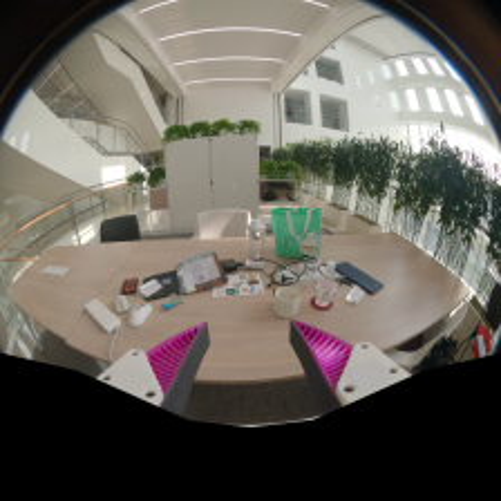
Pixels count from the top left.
Input: How is the white cup positioned relative to the camera? Give its x, y, z in cm, where the axes are x forward, y right, z down.
Output: [59.9, 10.6, 17.0]
